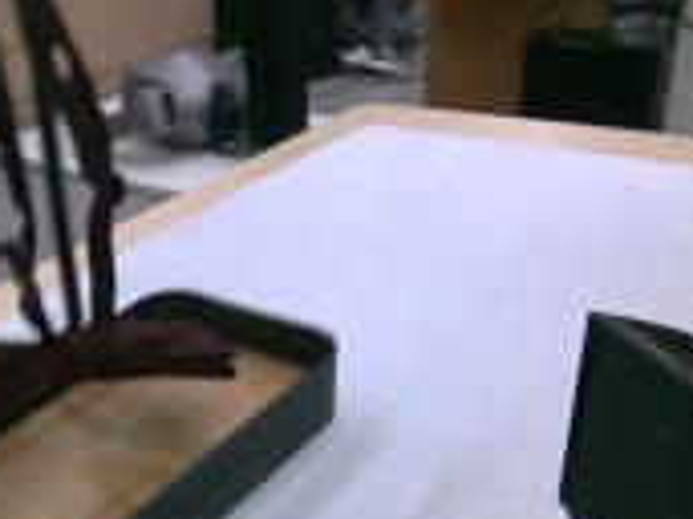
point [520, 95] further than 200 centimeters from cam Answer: yes
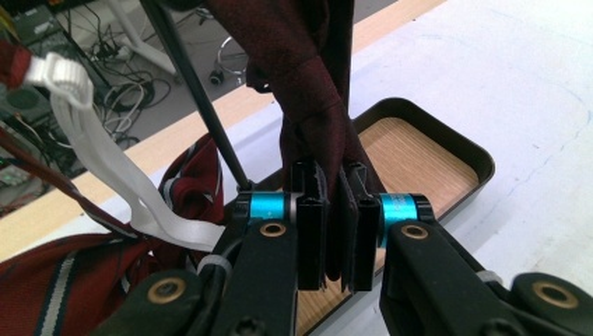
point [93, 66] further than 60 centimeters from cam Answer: yes
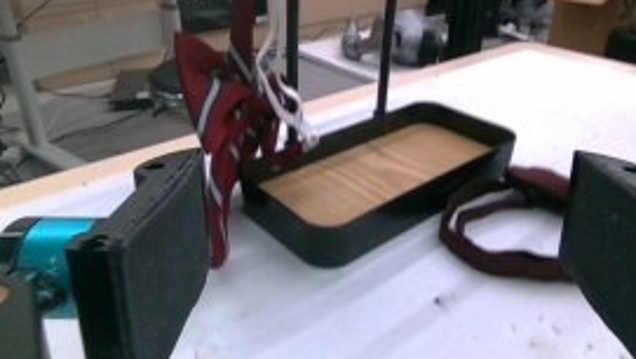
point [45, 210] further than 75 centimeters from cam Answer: no
